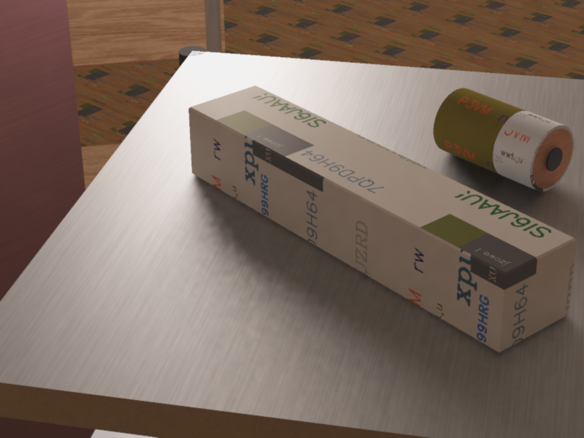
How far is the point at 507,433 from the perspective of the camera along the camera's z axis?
46.0 cm

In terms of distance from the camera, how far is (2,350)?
50.8 centimetres

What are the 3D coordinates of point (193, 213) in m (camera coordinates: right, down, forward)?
(-0.045, -0.003, 0.603)

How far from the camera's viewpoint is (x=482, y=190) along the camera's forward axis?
0.62m

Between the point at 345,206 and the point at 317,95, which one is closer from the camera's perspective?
the point at 345,206

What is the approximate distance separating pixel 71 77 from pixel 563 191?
2.645ft

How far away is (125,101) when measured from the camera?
3.75m

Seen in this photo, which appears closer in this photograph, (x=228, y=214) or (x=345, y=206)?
(x=345, y=206)

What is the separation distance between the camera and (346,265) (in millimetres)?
561

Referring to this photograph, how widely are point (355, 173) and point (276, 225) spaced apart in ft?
0.18

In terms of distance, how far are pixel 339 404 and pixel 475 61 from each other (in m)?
3.59

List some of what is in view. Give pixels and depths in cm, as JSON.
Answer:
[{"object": "box", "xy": [387, 215], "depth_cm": 52.8}]

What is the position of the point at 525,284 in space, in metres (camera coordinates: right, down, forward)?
(0.089, 0.025, 0.496)

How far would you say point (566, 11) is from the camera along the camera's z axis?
4359 mm

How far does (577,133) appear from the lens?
0.67m

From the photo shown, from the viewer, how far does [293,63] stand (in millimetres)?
761

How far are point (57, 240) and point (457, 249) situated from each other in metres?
0.19

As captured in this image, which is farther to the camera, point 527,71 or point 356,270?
point 527,71
